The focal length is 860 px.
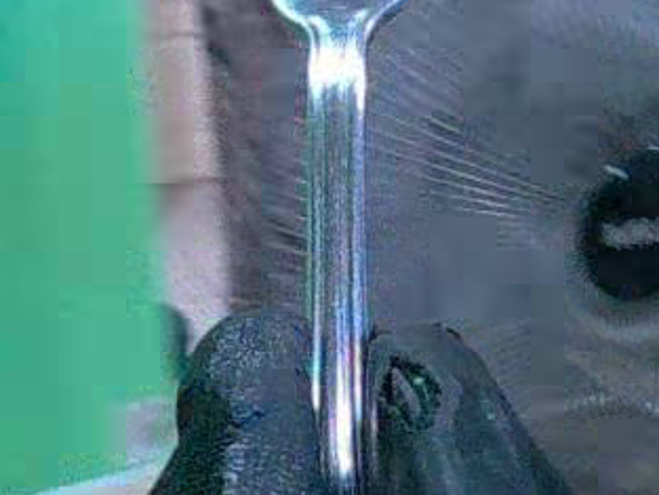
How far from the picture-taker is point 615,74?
1.596 feet

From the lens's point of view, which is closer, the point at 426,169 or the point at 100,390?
the point at 100,390

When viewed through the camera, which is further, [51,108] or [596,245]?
[596,245]

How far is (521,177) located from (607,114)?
59 mm

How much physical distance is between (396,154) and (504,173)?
65mm

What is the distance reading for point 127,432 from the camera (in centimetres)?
33.2

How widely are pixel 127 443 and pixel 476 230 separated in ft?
0.785

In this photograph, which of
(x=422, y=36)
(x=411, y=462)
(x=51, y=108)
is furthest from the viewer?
(x=422, y=36)

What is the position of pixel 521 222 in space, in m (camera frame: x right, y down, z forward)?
(0.107, -0.014, 0.494)

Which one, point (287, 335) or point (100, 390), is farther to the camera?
point (100, 390)

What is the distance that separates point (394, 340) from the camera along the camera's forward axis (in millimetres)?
87

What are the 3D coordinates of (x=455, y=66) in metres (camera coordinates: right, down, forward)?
(0.065, -0.094, 0.455)

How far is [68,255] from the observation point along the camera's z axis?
0.294 meters

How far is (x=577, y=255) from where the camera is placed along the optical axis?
0.516 m

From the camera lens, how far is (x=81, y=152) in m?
0.283

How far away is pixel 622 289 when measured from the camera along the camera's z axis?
1.788 ft

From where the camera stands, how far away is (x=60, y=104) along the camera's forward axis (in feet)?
0.897

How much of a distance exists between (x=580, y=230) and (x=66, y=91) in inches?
13.04

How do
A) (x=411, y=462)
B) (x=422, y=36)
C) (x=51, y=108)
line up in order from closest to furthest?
(x=411, y=462) < (x=51, y=108) < (x=422, y=36)

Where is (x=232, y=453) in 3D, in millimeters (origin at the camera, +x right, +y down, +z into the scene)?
(-8, 16, 67)

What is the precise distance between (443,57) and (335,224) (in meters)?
0.373

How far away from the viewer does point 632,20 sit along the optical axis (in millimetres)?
484
